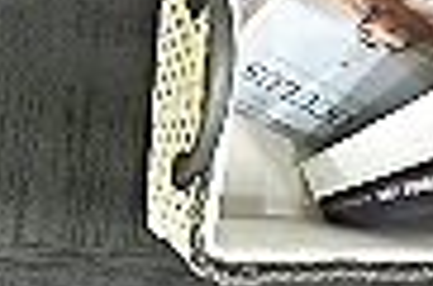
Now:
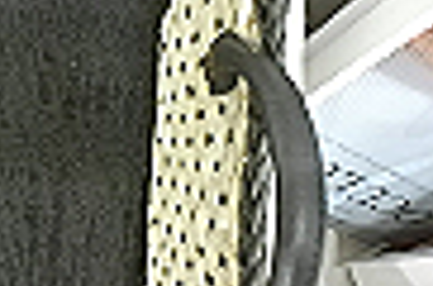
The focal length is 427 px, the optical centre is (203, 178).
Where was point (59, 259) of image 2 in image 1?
[87, 150]
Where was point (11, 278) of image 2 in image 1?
[55, 159]
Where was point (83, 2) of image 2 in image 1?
out of view
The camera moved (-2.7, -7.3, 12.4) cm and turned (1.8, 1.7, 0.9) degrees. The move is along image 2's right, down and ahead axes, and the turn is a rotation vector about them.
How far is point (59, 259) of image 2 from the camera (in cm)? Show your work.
Match in image 1: (87, 150)
Lens distortion: small
Without the rotation = (87, 150) rotated by (-1.8, -1.7, -0.9) degrees = (73, 165)
Shift in y = 165 - 259 = -94 px
Pixels from centre = 165 - 178 = -13 px
Depth = (focal length * move down - pixels from centre * move ahead) / shift = (427 * (-7.3) - (-13) * 12.4) / (-94) = (-3117.1 - (-161.2)) / (-94) = -2955.9 / (-94) = 31.4 cm
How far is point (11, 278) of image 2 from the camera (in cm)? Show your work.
Match in image 1: (55, 159)
Lens distortion: small
Without the rotation = (55, 159) rotated by (-1.8, -1.7, -0.9) degrees = (41, 175)
Shift in y = 175 - 278 = -103 px
Pixels from centre = 175 - 178 = -3 px
Depth = (focal length * move down - pixels from centre * move ahead) / shift = (427 * (-7.3) - (-3) * 12.4) / (-103) = (-3117.1 - (-37.2)) / (-103) = -3079.9 / (-103) = 29.9 cm
